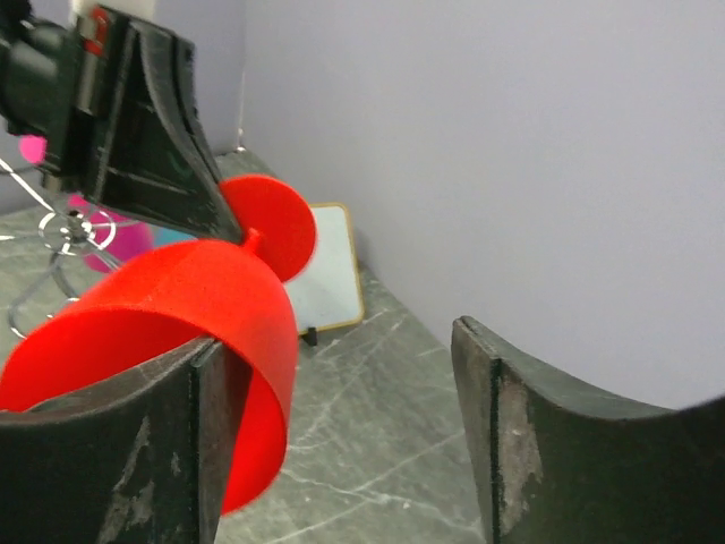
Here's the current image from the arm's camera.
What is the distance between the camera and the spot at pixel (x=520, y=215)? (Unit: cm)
Roughly 60.6 centimetres from the viewpoint.
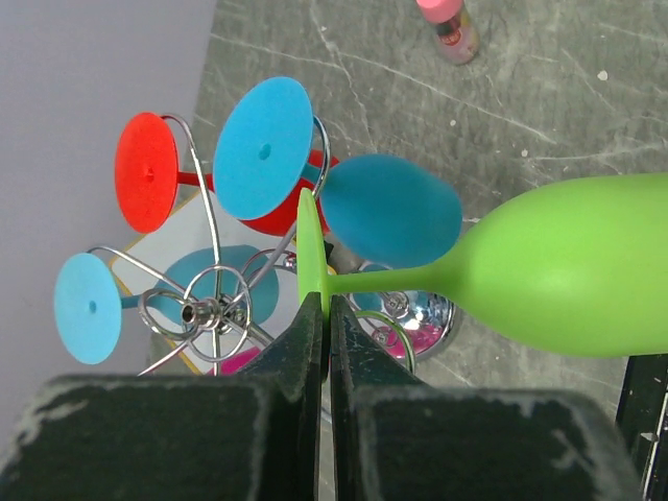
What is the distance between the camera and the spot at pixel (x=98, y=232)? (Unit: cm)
Roughly 63.8 centimetres from the viewpoint.
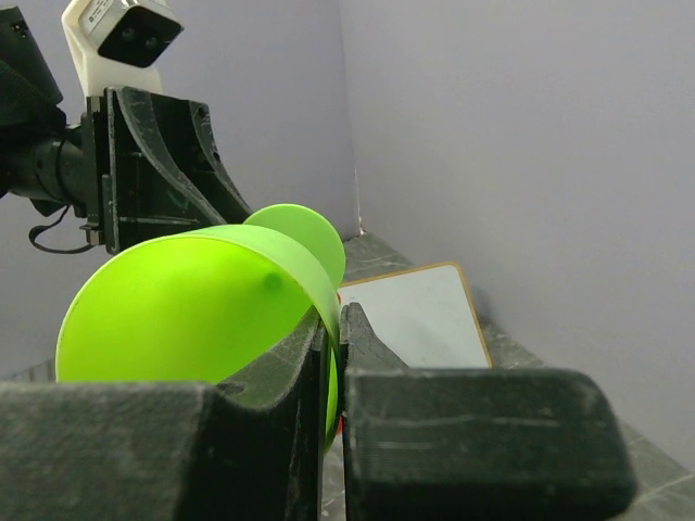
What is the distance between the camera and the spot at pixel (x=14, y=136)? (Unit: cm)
Roughly 28.4 centimetres from the viewpoint.
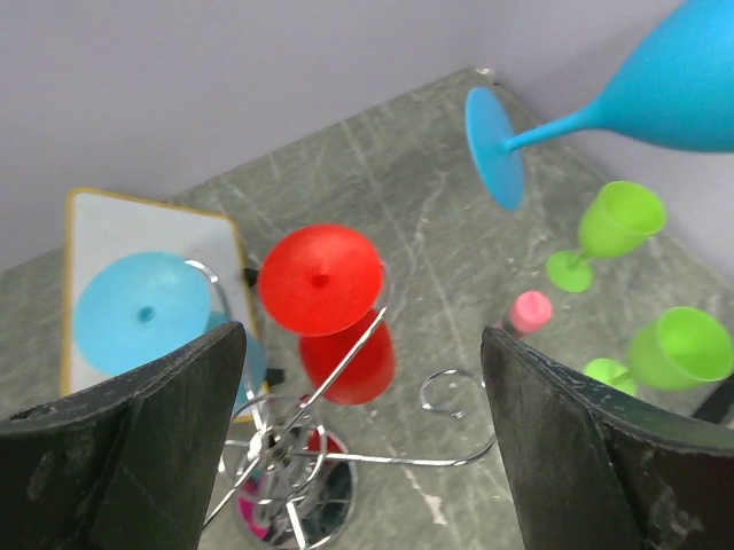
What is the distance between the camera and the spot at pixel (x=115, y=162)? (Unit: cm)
Roughly 59.2 centimetres from the viewpoint.
